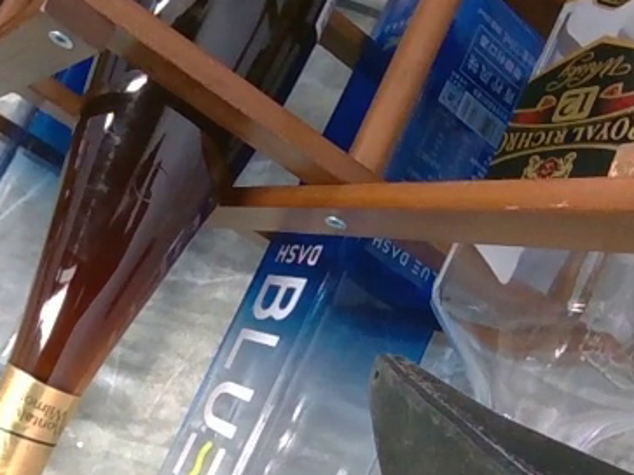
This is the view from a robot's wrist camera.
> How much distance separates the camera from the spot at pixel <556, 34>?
Approx. 274 millimetres
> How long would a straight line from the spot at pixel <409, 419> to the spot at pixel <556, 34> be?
Approx. 190 millimetres
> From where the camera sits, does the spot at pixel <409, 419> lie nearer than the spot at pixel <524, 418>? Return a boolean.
True
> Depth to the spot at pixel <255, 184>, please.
Approx. 298 millimetres
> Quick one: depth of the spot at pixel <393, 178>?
Approx. 307 millimetres
